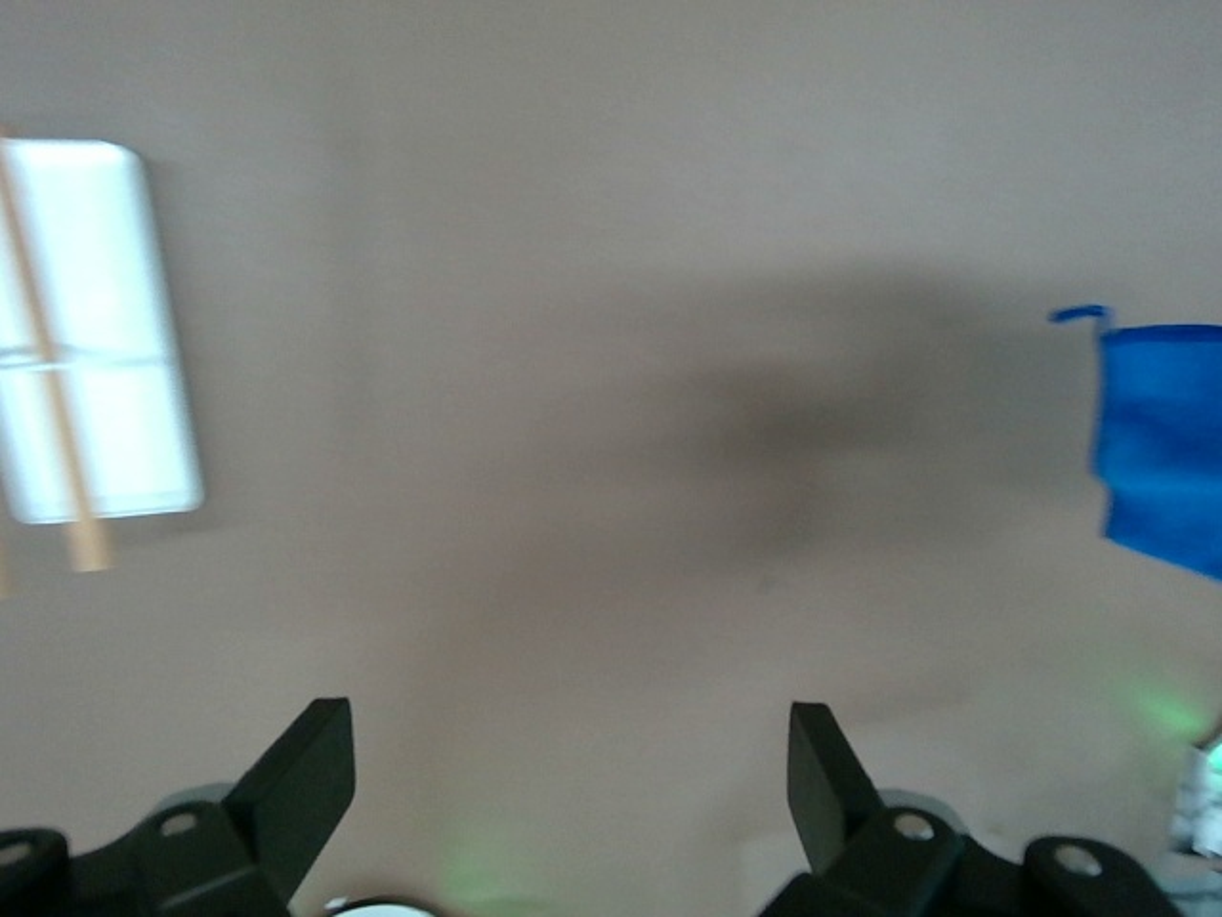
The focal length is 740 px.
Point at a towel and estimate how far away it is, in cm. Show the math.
Pixel: (1161, 444)
Endpoints: (1137, 327), (1137, 551)
Apparent size = 551 - 327 = 224 px
Real size ≈ 13.8 cm
Distance = focal length × real size / apparent size = 740 × 13.8 / 224 = 45.6 cm
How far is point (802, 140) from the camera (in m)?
0.572
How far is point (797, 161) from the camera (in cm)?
57.5
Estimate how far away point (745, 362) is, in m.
0.607
